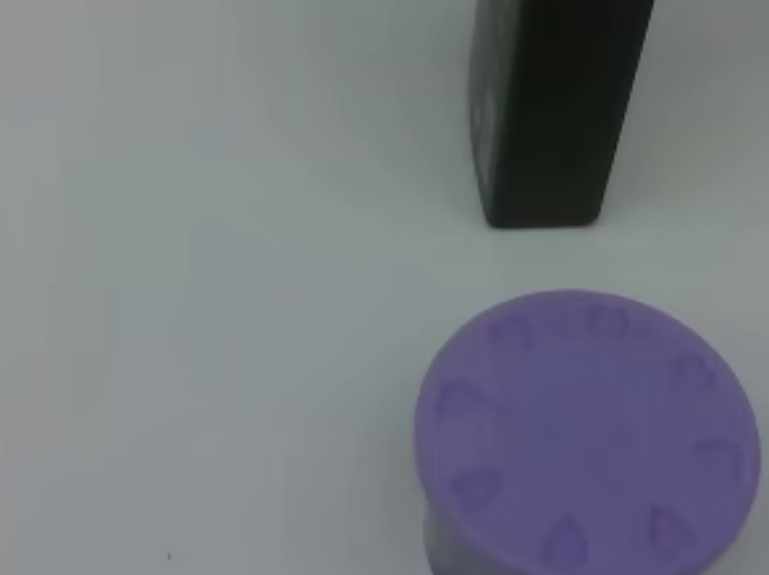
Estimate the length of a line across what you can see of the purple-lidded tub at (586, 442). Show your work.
True size ≈ 7.4 cm
Opposite edges: (421, 393), (737, 536)
Apparent size = √((737 − 421)² + (536 − 393)²) = 347 px
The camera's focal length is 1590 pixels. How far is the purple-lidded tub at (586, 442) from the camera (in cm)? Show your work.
Distance from the camera = focal length × true size / apparent size = 1590 × 7.4 / 347 = 33.9 cm
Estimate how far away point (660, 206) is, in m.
0.457
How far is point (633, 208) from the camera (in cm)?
45.6
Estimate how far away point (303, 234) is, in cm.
44.7
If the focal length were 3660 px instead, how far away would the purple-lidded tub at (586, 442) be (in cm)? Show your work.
Distance from the camera = focal length × true size / apparent size = 3660 × 7.4 / 347 = 78.1 cm
